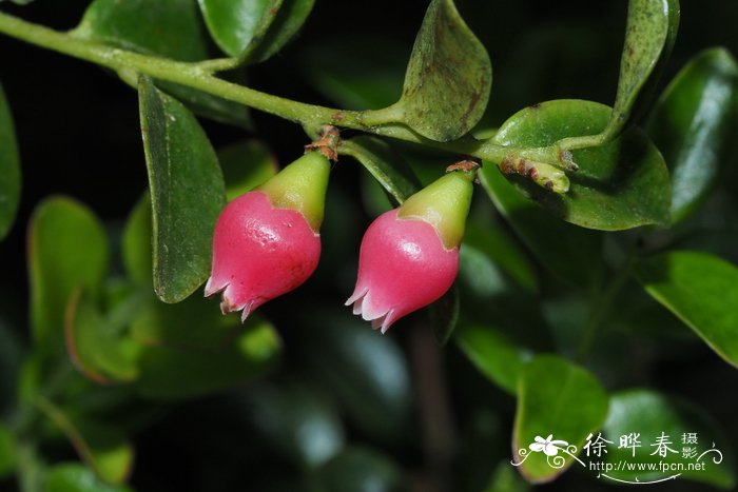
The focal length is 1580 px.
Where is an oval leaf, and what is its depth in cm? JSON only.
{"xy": [179, 192], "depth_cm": 11.3}
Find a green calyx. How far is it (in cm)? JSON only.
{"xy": [302, 188], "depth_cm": 10.9}
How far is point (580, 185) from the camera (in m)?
0.113
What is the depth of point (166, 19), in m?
0.131
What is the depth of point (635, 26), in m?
0.102
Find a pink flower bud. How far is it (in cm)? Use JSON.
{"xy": [270, 238], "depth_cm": 10.6}
